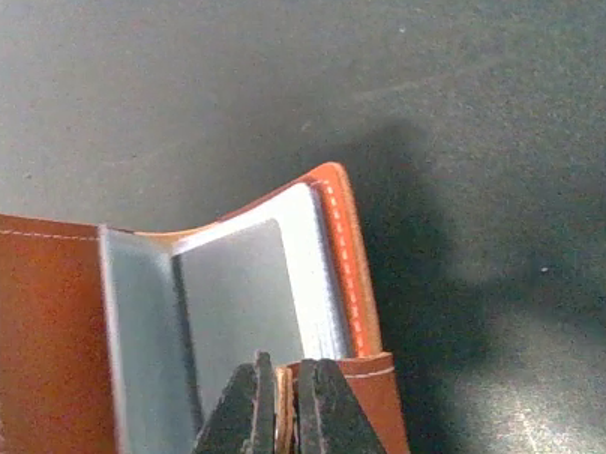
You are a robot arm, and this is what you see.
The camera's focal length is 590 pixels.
- Tell me the distance from the camera to the spot at pixel (590, 129). Give it in m. Answer in a sentence.
- The spot at pixel (590, 129) has a depth from the camera of 0.117m.
- Please compare the spot at pixel (177, 120) and the spot at pixel (255, 289) and say which is nearer to the camera. Answer in a sentence.
- Of the spot at pixel (177, 120) and the spot at pixel (255, 289), the shallower in depth is the spot at pixel (255, 289).
- How far is the spot at pixel (164, 198) from me, looking through this camera (m)? Answer in a sentence.
- Measured from the camera, the spot at pixel (164, 198) is 0.193m away.
